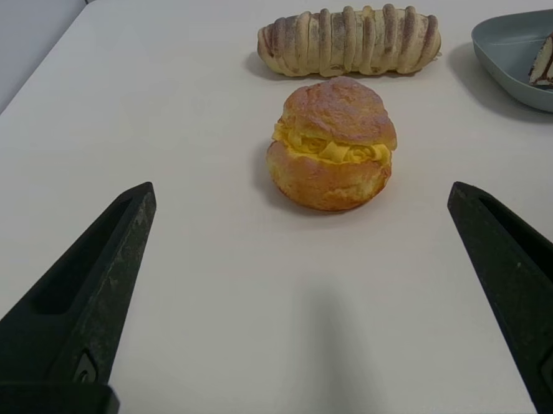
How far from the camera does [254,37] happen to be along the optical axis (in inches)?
16.48

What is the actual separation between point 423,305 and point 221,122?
201 millimetres

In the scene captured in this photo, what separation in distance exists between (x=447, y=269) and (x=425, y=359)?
0.05 metres

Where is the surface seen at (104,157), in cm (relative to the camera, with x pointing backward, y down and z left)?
(-29.6, -3.7, 12.9)

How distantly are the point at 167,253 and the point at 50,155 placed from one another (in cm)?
15.2

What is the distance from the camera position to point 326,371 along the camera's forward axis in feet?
0.57

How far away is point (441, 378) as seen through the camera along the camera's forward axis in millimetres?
166

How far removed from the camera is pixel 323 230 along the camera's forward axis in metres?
0.23

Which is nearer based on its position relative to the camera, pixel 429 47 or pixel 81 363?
pixel 81 363

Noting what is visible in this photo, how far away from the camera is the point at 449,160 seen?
0.844ft

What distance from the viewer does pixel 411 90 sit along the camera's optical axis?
12.51 inches

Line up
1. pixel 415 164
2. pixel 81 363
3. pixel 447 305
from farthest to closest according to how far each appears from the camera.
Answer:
pixel 415 164, pixel 447 305, pixel 81 363

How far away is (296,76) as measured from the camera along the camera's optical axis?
0.35 m

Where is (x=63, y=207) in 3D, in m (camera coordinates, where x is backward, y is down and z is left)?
(-0.262, 0.000, 0.141)

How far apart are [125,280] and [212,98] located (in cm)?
27.0

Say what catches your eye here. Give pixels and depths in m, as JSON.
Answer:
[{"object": "dish", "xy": [512, 51], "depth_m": 0.333}]

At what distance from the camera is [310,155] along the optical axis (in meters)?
0.22

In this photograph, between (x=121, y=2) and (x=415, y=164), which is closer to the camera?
(x=415, y=164)
